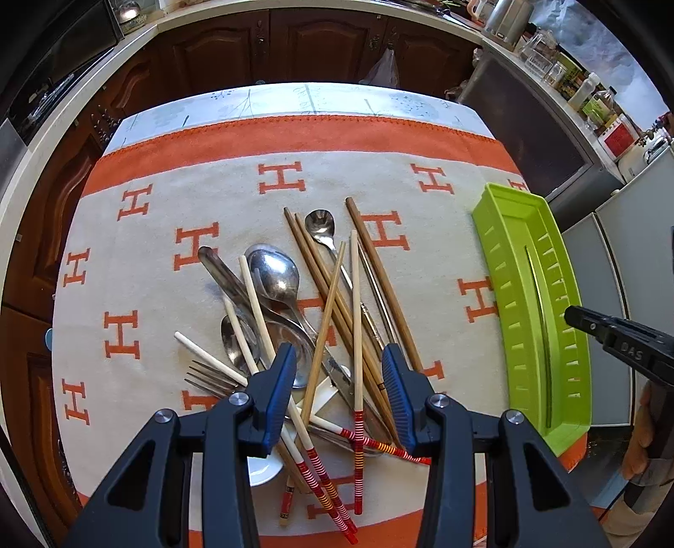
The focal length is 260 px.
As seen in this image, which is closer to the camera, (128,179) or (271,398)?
(271,398)

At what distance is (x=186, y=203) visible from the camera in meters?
0.22

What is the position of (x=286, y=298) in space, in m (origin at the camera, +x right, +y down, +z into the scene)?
(-0.037, 0.010, 0.194)

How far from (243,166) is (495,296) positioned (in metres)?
0.30

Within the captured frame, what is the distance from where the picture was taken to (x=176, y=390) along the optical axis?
0.17 metres

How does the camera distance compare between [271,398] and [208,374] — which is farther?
[208,374]

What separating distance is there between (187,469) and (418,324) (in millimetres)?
200

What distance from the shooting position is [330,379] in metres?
0.19

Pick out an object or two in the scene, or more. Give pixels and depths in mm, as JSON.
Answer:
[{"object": "beige tablecloth", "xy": [236, 202], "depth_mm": 230}]

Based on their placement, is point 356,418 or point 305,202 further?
point 305,202

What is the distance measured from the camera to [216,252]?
21.2cm

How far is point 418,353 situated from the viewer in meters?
0.21

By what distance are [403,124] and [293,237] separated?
238 millimetres

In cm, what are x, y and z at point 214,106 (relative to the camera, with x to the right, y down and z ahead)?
(-17.9, -26.4, 28.5)

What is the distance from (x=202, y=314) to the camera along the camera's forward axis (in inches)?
7.62

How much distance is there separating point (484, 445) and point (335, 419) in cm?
14.0

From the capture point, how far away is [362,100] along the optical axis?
320 millimetres

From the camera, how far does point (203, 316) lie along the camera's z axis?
19.3cm
